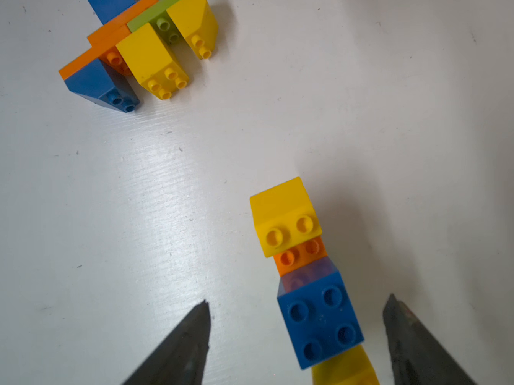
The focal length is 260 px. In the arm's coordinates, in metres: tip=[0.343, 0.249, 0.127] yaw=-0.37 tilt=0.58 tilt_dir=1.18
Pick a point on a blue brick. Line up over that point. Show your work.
Blue brick: at (317, 310)
Where the gripper would land: (292, 296)
Gap right in the picture ≈ 0.012 m
Gap up in the picture ≈ -0.007 m
Picture right, in the arm's axes = (cos(yaw), sin(yaw)) = (cos(-0.37), sin(-0.37)) = (0.932, -0.362)
Picture up, in the arm's axes = (-sin(yaw), cos(yaw)) = (0.362, 0.932)
Move = gap right * picture right + gap up * picture up = 0.012 * (0.932, -0.362) + (-0.007) * (0.362, 0.932) = (0.009, -0.011) m
Goal = tip + move = (0.343, 0.249) + (0.009, -0.011) = (0.352, 0.238) m
Length of the move = sqrt(0.009^2 + (-0.011)^2) = 0.014 m
Lined up before the move (within 0.02 m)? 0.014 < 0.02, so yes
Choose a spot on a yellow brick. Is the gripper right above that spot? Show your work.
Yellow brick: at (159, 73)
Where the gripper would land: (292, 296)
Gap right in the picture ≈ -0.107 m
Gap up in the picture ≈ 0.137 m
Picture right, in the arm's axes = (cos(yaw), sin(yaw)) = (cos(-0.37), sin(-0.37)) = (0.932, -0.362)
Picture up, in the arm's axes = (-sin(yaw), cos(yaw)) = (0.362, 0.932)
Move = gap right * picture right + gap up * picture up = -0.107 * (0.932, -0.362) + 0.137 * (0.362, 0.932) = (-0.050, 0.166) m
Goal = tip + move = (0.343, 0.249) + (-0.050, 0.166) = (0.293, 0.415) m
Length of the move = sqrt((-0.050)^2 + 0.166^2) = 0.173 m
Lined up (within 0.02 m)? 0.173 >= 0.02, so no
